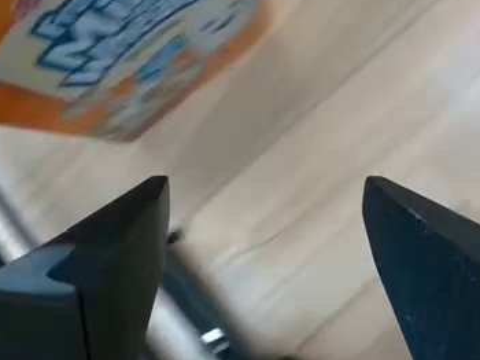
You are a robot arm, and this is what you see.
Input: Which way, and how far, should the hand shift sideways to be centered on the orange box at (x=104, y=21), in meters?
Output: left 0.036 m
